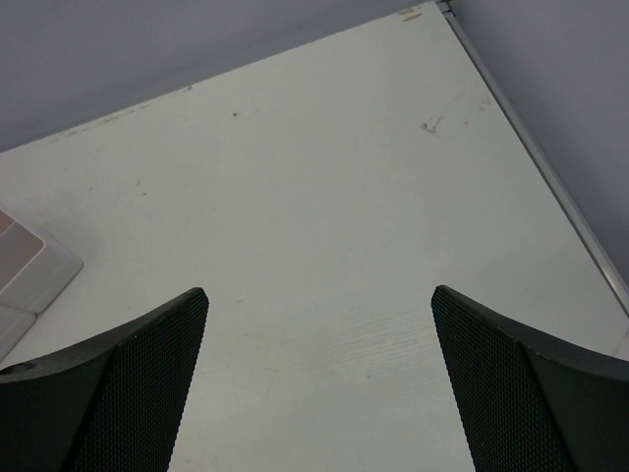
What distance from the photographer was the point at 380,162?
0.525m

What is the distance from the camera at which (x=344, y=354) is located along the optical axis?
1.403 feet

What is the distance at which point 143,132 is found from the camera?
0.656m

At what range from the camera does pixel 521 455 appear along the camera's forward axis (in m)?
0.084

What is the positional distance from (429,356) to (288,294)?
0.178 metres

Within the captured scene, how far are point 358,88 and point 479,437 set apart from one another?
56.7 centimetres

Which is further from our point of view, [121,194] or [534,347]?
[121,194]

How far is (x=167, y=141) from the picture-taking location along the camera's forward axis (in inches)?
24.98

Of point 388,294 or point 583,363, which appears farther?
point 388,294

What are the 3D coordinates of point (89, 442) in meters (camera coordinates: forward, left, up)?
(0.075, 0.046, -0.039)

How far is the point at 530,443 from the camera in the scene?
0.264 feet

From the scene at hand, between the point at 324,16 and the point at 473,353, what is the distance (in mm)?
700

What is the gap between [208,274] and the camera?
1.668 ft

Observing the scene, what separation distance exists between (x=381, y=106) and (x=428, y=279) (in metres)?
0.274

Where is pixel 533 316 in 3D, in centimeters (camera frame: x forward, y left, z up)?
(40.2, -22.1, -7.8)

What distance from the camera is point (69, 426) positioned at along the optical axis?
0.069 metres

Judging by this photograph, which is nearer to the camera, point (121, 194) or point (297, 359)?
point (297, 359)
